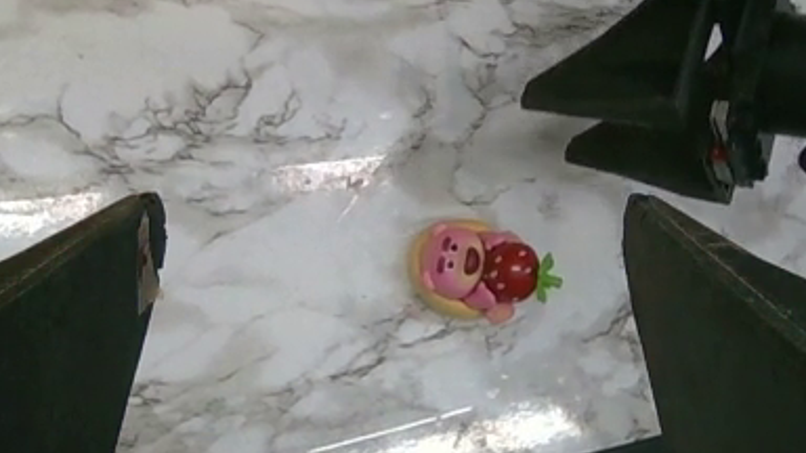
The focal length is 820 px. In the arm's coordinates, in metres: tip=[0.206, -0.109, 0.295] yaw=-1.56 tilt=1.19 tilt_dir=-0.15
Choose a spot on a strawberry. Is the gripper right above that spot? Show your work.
Strawberry: at (515, 273)
Spot straight below the gripper: (198, 297)
Offset right in the picture ≈ 0.149 m
Offset up in the picture ≈ 0.012 m
Picture right, in the arm's axes = (cos(yaw), sin(yaw)) = (cos(-1.56), sin(-1.56)) = (0.011, -1.000)
Picture up, in the arm's axes = (-sin(yaw), cos(yaw)) = (1.000, 0.011)
Move = offset right × picture right + offset up × picture up = 0.149 × (0.011, -1.000) + 0.012 × (1.000, 0.011) = (0.014, -0.149) m
New position = tip + move = (0.206, -0.109) + (0.014, -0.149) = (0.220, -0.258) m
Distance to move = √(0.014² + (-0.149)²) = 0.150 m
Lined up (within 0.02 m)? 0.150 ≥ 0.02, so no
